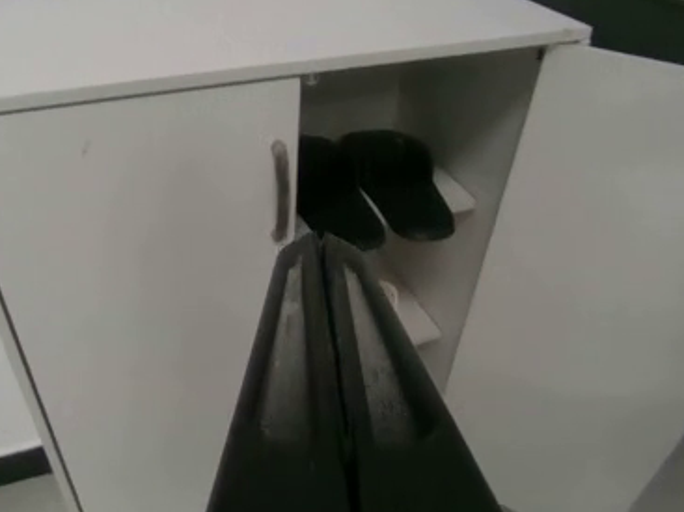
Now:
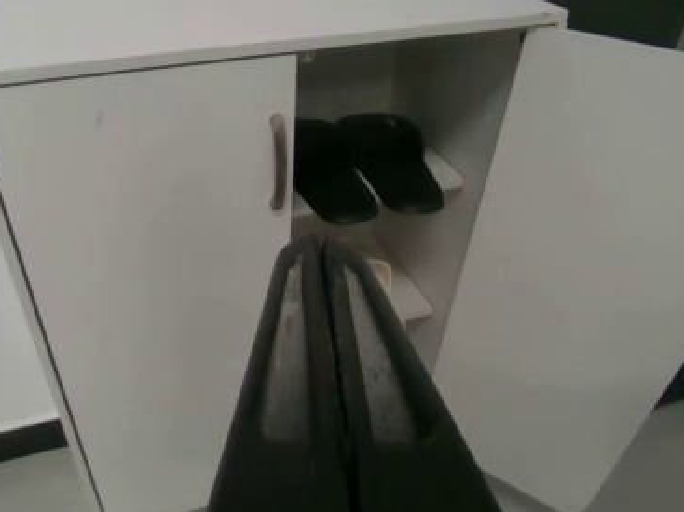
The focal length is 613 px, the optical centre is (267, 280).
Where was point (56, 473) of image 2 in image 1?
[44, 501]
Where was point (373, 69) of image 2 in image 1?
[378, 83]
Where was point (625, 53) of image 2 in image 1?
[654, 72]
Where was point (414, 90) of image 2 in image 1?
[422, 105]
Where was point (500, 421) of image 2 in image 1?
[512, 452]
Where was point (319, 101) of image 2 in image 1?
[318, 117]
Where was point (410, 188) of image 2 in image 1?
[421, 216]
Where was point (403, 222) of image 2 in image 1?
[412, 248]
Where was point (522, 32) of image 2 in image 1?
[541, 49]
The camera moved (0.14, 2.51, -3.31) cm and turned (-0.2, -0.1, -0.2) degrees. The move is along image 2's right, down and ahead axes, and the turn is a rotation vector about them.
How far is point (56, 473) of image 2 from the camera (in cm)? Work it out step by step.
In image 1: (44, 501)
Lens distortion: small
Corrected for the turn = (44, 501) rotated by (0.2, 0.1, 0.2) degrees = (45, 498)
Shift in y = 498 − 473 = 25 px
Pixels from centre = 498 − 280 = 218 px
Depth = (focal length × move down − pixels from centre × move ahead) ÷ shift = (613 × 2.51 − 218 × (-3.31)) ÷ 25 = (1538.63 − (-721.58)) ÷ 25 = 2260.21 ÷ 25 = 90.4 cm
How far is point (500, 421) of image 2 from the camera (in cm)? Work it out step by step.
In image 1: (512, 452)
Lens distortion: small
Corrected for the turn = (512, 452) rotated by (0.2, 0.1, 0.2) degrees = (512, 451)
Shift in y = 451 − 421 = 30 px
Pixels from centre = 451 − 280 = 171 px
Depth = (focal length × move down − pixels from centre × move ahead) ÷ shift = (613 × 2.51 − 171 × (-3.31)) ÷ 30 = (1538.63 − (-566.01)) ÷ 30 = 2104.64 ÷ 30 = 70.2 cm
